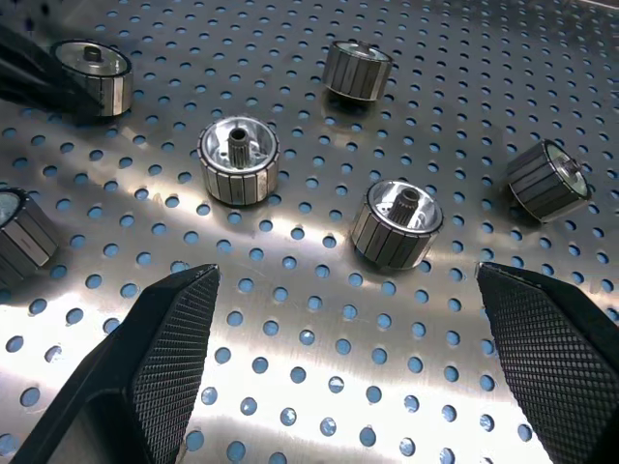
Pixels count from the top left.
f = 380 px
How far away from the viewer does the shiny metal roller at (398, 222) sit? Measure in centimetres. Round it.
16 cm.
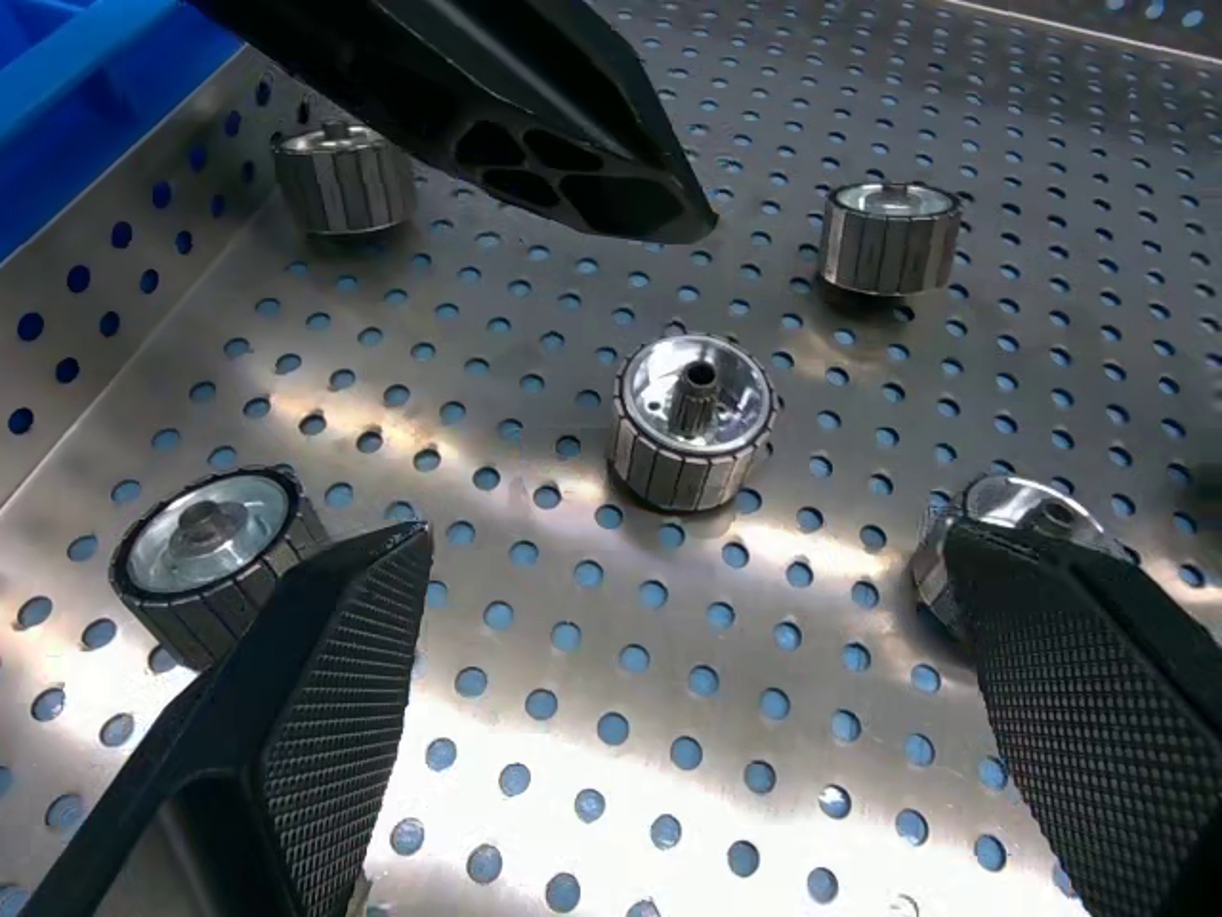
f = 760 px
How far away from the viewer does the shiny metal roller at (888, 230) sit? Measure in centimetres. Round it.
20 cm.
